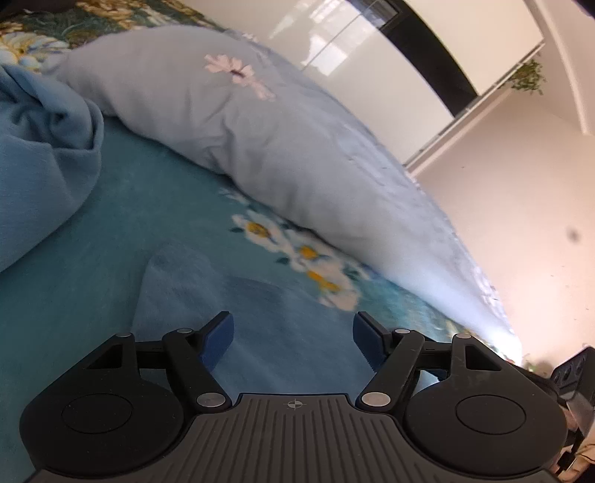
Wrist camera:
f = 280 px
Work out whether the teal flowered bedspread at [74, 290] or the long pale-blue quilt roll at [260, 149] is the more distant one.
the long pale-blue quilt roll
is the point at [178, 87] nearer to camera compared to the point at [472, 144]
yes
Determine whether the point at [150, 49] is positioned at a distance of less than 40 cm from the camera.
yes
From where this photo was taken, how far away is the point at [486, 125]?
about 255 cm
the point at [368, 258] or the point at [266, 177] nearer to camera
the point at [266, 177]
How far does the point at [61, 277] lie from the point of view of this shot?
about 11 cm
